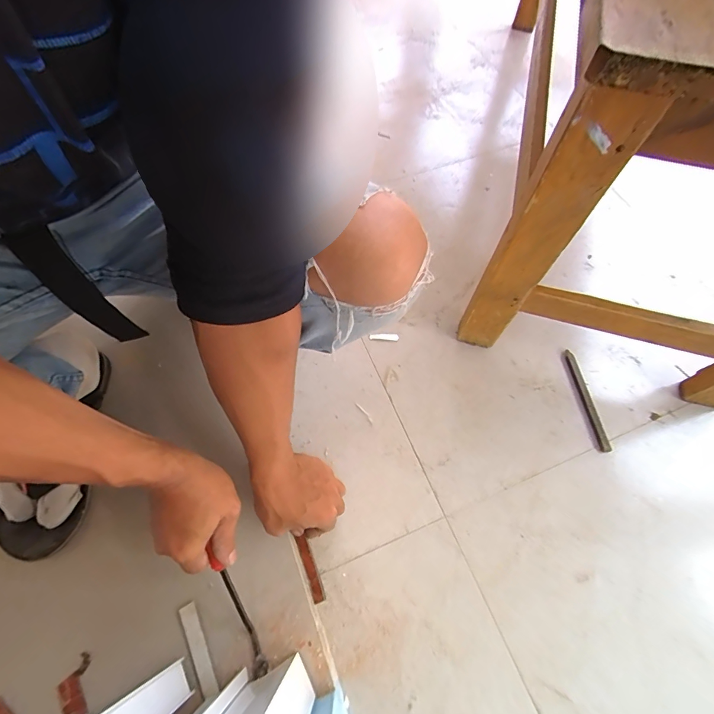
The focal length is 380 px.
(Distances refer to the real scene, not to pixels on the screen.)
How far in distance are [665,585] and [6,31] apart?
2.367ft

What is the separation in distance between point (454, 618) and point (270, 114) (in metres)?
0.535

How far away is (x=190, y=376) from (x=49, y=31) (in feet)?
1.542

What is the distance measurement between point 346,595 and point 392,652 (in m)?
0.077

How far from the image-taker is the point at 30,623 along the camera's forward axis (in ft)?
1.433

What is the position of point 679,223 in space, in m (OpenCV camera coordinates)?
(0.386, -0.160, 0.458)

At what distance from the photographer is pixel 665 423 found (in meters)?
0.566

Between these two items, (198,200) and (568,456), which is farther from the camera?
(568,456)

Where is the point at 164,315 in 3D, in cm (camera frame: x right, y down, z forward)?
(-28.7, -6.2, 57.1)

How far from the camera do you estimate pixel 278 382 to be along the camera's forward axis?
322mm

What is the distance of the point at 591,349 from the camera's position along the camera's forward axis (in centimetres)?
61.2

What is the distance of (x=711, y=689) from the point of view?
0.436 meters

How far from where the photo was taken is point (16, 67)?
0.136m

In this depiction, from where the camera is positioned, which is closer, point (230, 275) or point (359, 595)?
point (230, 275)

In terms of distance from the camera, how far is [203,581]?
0.446 metres

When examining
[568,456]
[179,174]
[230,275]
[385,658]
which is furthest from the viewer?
[568,456]

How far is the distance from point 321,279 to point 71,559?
47.1cm

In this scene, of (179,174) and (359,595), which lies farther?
(359,595)

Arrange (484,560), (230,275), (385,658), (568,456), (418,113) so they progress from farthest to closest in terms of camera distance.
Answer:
(418,113) > (568,456) > (484,560) > (385,658) > (230,275)

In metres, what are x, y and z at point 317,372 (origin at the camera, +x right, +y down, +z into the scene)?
(-0.061, 0.024, 0.591)

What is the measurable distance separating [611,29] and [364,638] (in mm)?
588

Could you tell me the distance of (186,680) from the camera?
1.308 ft

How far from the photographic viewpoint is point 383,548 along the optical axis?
49.0 cm
